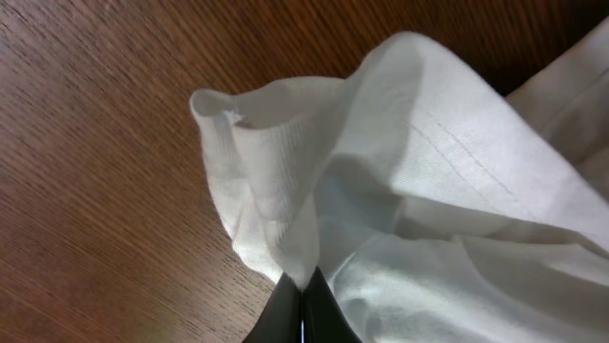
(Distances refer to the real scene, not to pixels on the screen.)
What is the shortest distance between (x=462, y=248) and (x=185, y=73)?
118 millimetres

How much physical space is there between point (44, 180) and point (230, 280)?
0.08 m

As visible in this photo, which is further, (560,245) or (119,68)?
(560,245)

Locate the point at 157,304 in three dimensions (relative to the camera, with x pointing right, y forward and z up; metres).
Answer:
(-0.067, 0.138, -0.059)

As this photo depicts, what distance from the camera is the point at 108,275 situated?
12.9cm

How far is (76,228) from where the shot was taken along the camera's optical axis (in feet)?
0.39

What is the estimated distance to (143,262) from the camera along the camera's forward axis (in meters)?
0.13

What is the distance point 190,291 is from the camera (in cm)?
13.5

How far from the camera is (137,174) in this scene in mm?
110

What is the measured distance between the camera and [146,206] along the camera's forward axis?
0.12m

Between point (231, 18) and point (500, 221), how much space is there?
0.12 metres

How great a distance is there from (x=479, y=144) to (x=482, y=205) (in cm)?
2.4

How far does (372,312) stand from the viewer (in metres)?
0.13

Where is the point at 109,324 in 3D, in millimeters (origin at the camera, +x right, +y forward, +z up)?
(-91, 142, -70)

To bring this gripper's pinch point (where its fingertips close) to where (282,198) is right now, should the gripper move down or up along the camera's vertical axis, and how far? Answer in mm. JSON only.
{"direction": "up", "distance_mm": 25}

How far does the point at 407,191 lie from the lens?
4.44 inches

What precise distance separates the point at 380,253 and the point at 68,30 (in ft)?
0.41

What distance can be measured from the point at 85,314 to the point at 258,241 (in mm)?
92

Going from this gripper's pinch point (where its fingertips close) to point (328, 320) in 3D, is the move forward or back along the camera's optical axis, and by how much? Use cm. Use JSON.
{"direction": "back", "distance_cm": 3.3}

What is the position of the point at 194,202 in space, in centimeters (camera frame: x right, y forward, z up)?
(-4.2, 11.6, -1.1)

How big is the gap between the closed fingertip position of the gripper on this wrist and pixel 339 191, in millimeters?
35

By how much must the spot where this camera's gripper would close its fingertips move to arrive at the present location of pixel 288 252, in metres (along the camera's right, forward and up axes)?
(-0.005, 0.009, 0.007)

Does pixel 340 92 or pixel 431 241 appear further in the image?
pixel 431 241

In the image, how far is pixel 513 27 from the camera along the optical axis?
0.310 ft
